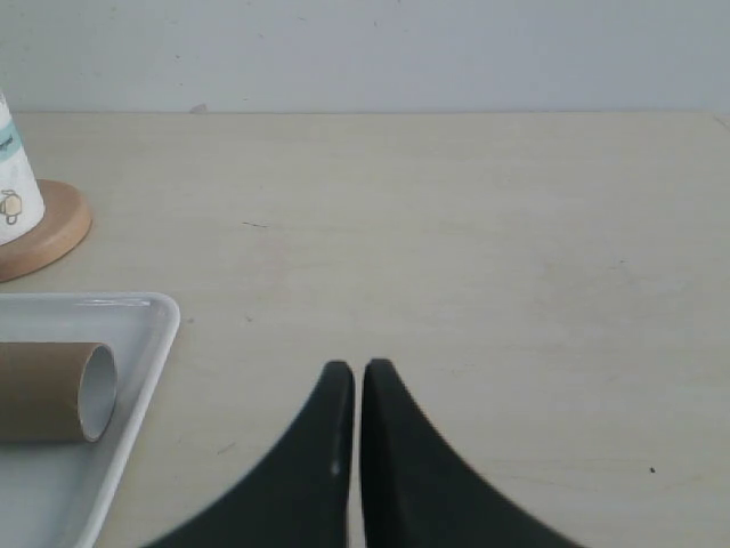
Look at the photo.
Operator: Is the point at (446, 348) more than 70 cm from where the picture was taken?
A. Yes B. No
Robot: B
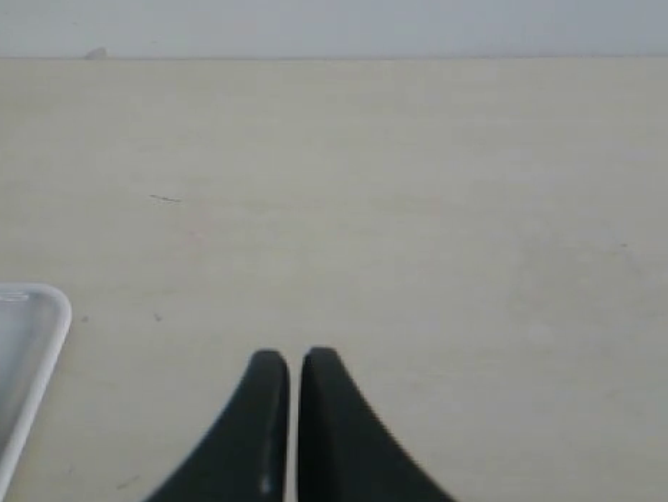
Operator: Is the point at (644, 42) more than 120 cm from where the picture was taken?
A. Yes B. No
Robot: B
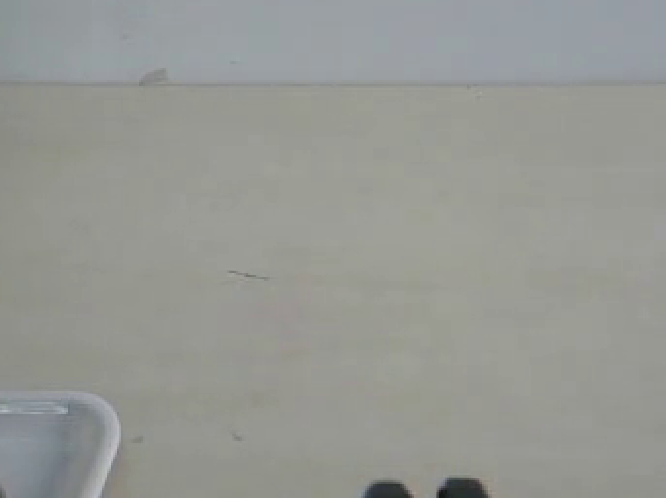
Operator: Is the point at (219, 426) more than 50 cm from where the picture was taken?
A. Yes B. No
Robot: B
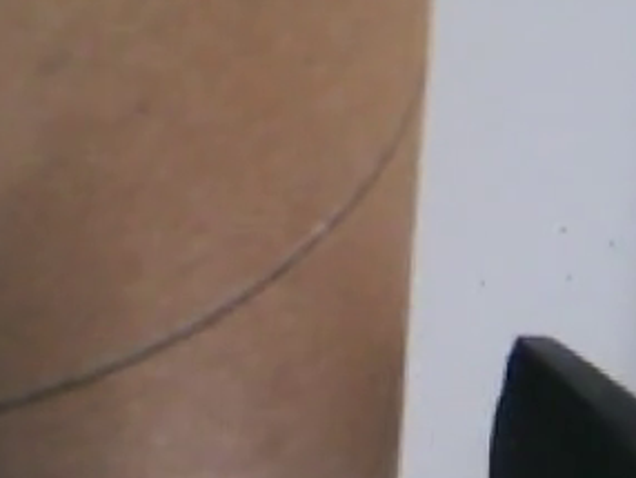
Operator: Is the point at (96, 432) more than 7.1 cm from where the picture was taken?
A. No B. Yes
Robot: B
